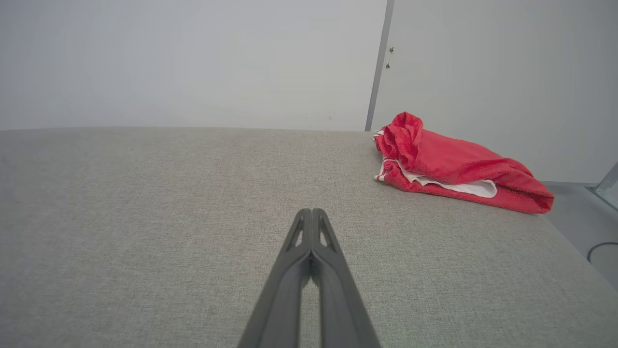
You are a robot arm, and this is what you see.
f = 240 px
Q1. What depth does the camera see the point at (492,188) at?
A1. 29.4 cm

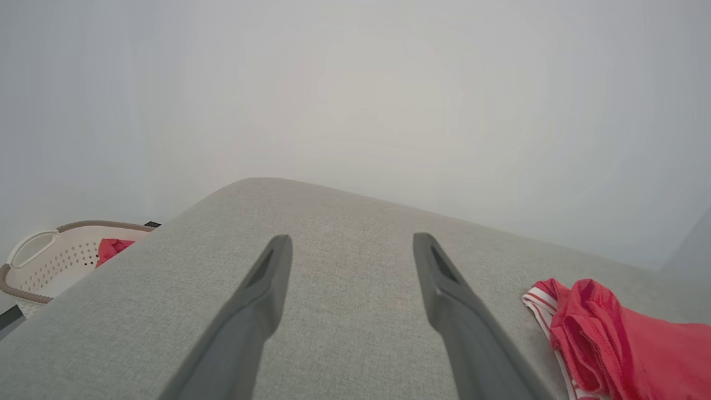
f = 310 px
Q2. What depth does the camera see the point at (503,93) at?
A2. 59.1 cm

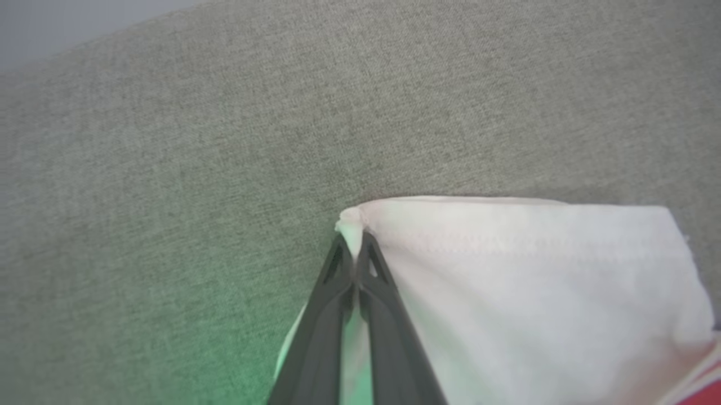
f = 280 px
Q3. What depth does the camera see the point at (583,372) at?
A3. 9.1 cm

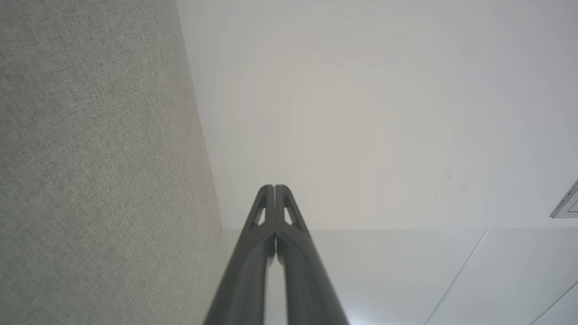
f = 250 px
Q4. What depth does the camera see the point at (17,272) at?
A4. 12.1 cm

